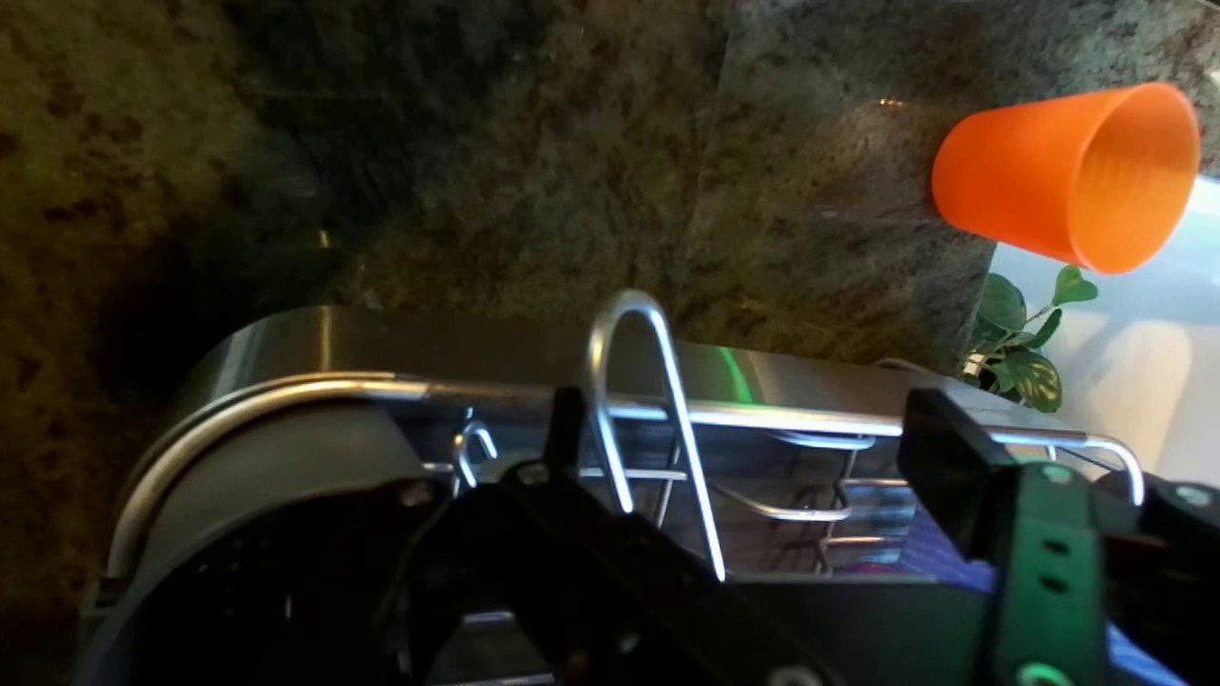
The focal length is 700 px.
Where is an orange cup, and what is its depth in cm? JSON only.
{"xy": [1065, 172], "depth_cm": 27.1}
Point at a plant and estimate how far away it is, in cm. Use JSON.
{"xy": [1006, 368], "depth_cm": 53.4}
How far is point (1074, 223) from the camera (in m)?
0.277
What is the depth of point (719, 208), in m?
0.310
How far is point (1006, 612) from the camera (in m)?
0.078
